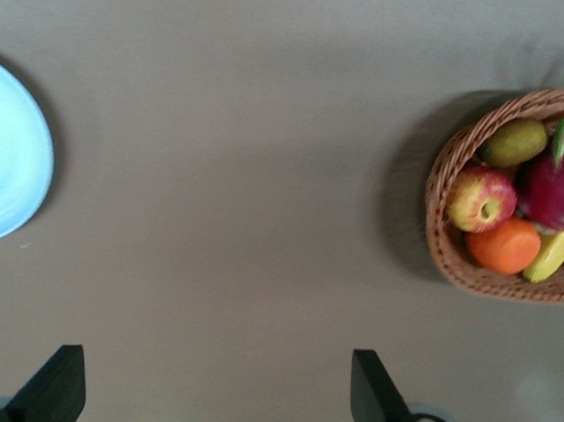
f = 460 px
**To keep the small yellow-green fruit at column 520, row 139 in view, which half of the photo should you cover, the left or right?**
left

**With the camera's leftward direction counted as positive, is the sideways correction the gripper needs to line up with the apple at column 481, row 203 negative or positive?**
negative

